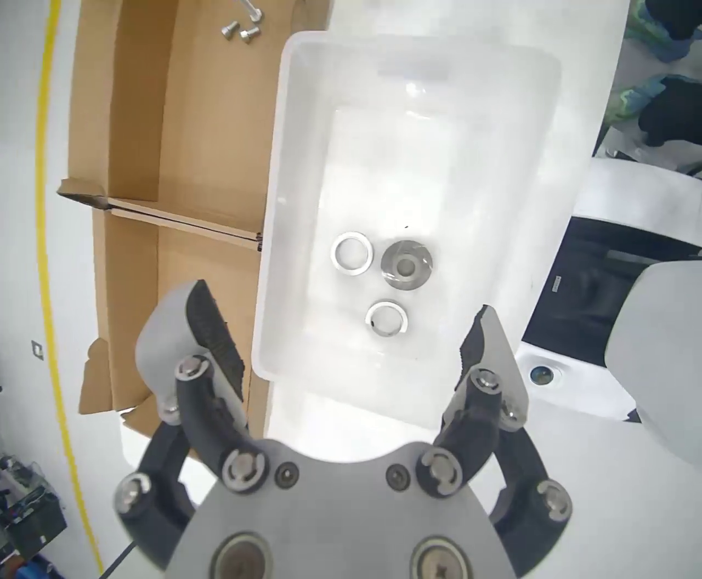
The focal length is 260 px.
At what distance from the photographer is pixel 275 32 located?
271 mm

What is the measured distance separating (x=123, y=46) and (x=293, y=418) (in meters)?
0.51

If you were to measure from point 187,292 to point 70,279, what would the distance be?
201.2 cm

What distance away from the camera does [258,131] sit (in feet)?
0.99

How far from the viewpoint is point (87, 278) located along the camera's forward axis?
1.39 meters

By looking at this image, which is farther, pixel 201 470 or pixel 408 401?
pixel 201 470

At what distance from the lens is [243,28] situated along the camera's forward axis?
0.28 m

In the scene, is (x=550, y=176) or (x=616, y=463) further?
(x=616, y=463)

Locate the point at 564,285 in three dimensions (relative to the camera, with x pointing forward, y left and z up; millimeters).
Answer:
(606, -533, 19)

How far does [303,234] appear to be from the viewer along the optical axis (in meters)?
0.31

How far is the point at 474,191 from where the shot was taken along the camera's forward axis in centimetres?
26.5

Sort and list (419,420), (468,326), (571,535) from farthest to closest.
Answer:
(571,535)
(468,326)
(419,420)

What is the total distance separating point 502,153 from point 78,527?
13.402 feet

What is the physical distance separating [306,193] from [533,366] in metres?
0.64

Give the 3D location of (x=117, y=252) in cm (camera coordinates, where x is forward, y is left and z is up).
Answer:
(33.2, 29.6, 5.3)

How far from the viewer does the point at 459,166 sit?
26.3 cm

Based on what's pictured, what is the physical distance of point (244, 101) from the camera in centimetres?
29.7

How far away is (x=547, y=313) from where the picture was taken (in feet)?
2.09

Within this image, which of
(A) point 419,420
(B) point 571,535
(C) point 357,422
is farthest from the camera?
(B) point 571,535

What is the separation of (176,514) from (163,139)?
423 mm

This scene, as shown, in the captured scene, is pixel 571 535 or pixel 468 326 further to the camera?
pixel 571 535

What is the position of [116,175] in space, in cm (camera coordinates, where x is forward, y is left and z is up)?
(30.0, 27.2, 14.2)

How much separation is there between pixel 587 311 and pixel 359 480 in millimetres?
790
